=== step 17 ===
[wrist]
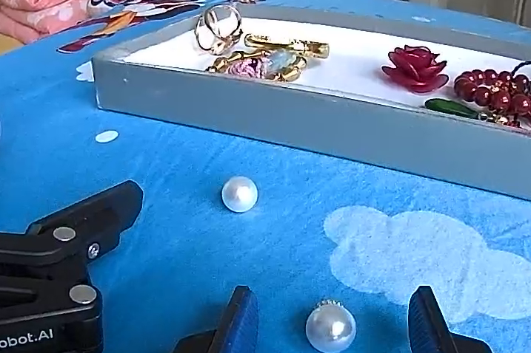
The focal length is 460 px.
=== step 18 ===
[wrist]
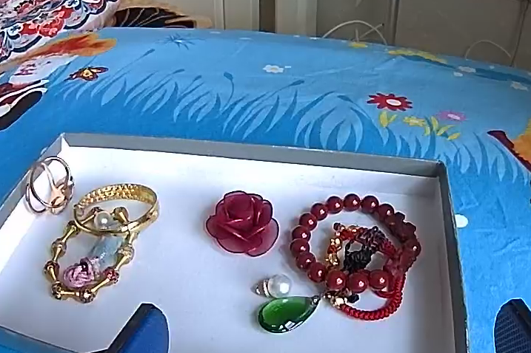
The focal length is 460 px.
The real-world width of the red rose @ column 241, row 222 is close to 4 cm.
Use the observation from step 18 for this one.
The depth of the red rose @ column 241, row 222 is 27 cm.
